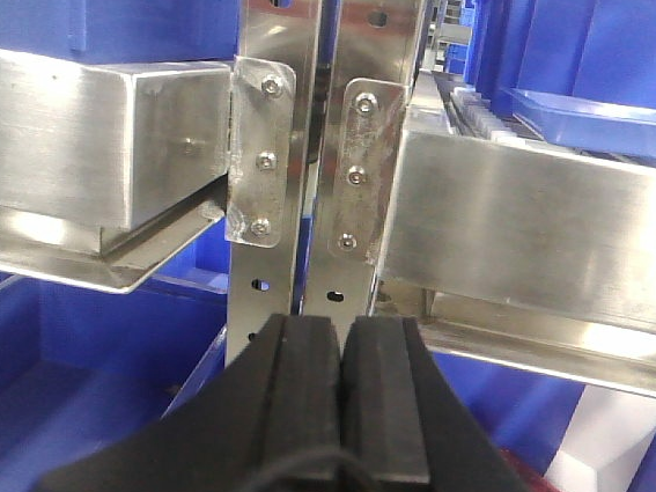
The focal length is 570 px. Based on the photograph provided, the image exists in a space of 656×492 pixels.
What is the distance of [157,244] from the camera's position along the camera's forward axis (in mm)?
324

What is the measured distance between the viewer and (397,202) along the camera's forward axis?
27.8 centimetres

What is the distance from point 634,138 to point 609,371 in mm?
115

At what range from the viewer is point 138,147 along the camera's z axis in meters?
0.248

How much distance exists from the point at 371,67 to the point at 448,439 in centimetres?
28.7

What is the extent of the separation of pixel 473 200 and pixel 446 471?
0.193 metres

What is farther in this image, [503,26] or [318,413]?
[503,26]

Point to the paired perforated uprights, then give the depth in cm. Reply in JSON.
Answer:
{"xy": [322, 154], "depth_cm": 35.9}

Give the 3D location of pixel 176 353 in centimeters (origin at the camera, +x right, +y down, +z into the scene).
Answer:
(-23.4, 16.7, 89.7)

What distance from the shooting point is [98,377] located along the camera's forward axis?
94.2 centimetres

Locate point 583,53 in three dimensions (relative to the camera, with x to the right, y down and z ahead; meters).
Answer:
(0.278, -0.209, 0.624)

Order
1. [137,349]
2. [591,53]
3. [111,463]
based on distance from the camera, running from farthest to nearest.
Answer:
1. [137,349]
2. [591,53]
3. [111,463]

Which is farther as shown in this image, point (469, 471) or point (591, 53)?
point (591, 53)

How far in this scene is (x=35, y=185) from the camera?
255mm

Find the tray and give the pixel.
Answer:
(621,109)

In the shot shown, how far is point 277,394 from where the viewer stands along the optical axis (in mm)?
84

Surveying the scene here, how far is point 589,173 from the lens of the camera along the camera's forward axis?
23.5 centimetres

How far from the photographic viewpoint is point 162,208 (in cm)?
28.4

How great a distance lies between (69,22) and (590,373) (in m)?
0.291
